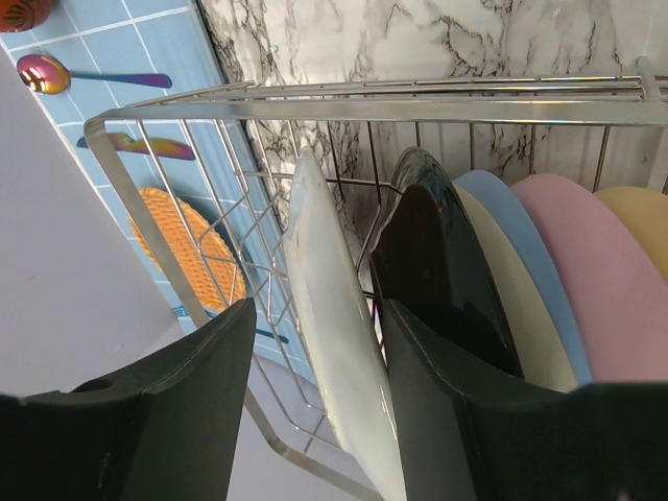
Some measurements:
Operator: Is the spoon at (43,73) within a radius of 19 cm around the gripper fingertips? Return a boolean.
Robot: False
